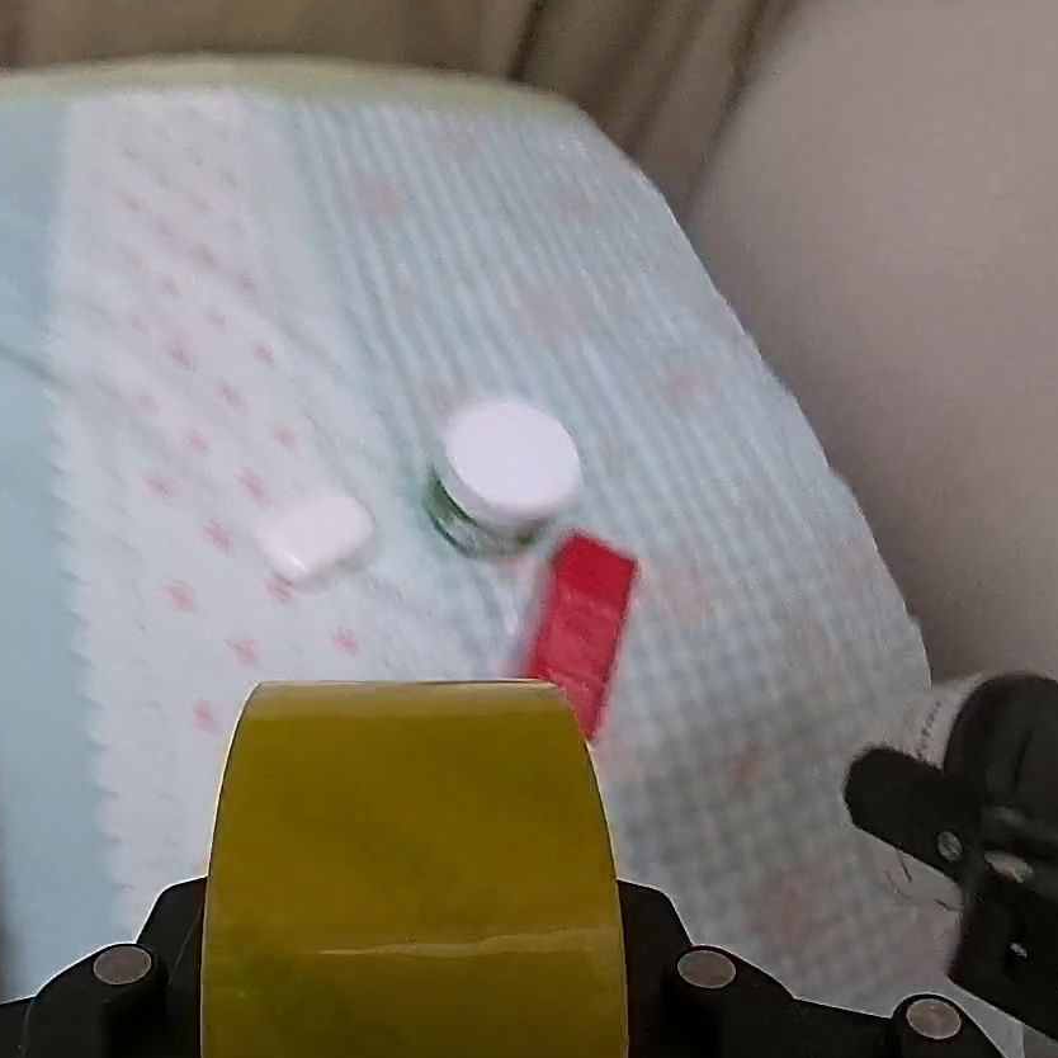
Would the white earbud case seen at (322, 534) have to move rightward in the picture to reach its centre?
Yes
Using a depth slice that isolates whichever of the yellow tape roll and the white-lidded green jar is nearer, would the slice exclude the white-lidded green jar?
Yes
